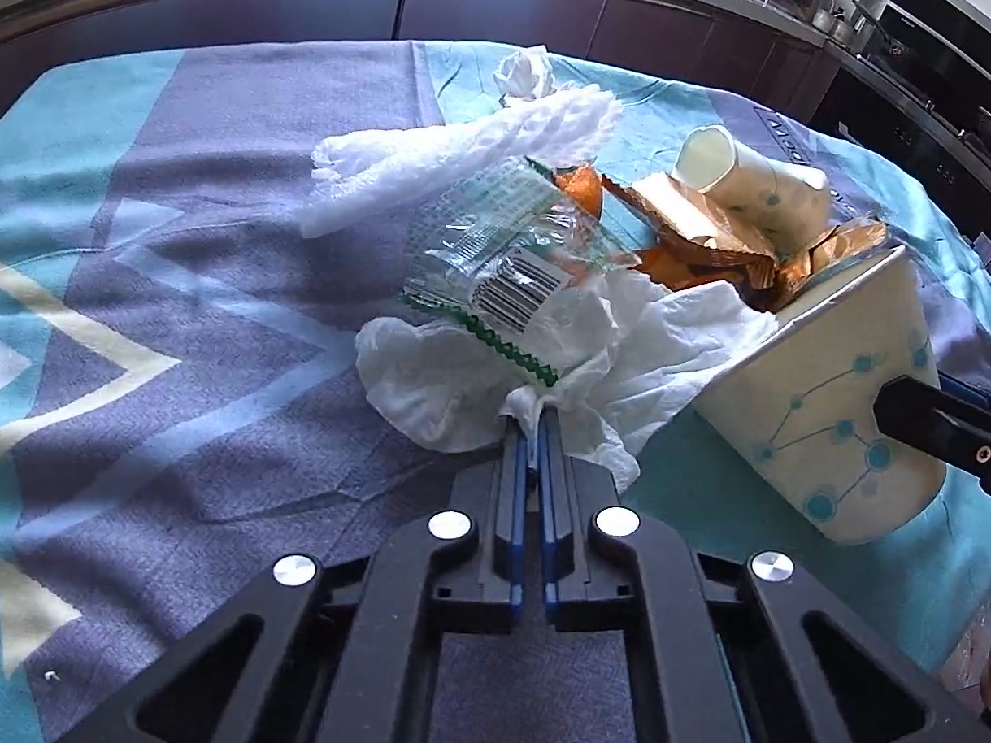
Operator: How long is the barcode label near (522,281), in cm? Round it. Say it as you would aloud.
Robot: two centimetres
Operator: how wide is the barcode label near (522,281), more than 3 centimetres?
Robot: no
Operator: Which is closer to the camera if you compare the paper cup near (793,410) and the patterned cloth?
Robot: the patterned cloth
